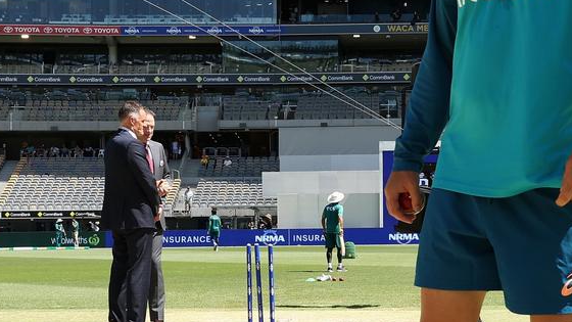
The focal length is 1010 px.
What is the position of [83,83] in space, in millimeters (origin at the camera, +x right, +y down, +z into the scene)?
(-12213, -4717, 62306)

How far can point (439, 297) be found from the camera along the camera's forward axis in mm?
3246

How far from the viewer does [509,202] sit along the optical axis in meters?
3.09

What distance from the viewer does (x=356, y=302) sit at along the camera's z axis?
563 inches

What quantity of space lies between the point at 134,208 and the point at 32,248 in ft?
124

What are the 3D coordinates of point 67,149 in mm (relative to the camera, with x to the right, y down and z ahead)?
(-12605, -673, 59979)

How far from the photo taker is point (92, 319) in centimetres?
1189

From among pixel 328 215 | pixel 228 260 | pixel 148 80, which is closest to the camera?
pixel 328 215

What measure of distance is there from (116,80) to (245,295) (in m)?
47.2

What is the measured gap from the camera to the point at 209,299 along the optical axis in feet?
49.9

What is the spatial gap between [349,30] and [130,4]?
44.0 feet

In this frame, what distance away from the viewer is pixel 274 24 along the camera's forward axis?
204 feet

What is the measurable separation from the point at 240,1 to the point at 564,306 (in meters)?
60.5

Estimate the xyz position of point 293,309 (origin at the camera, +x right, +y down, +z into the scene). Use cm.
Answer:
(11, 190, 1311)

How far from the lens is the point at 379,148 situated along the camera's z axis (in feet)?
167

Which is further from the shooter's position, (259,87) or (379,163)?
(259,87)

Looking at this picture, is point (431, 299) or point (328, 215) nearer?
point (431, 299)

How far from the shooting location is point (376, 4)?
65.5m

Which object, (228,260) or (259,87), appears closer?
(228,260)

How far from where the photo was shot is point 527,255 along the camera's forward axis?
3.02 m

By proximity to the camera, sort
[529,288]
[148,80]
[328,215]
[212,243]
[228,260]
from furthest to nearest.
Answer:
[148,80] > [212,243] > [228,260] > [328,215] > [529,288]

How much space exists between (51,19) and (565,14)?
201 feet

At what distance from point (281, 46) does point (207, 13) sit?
4.86 metres
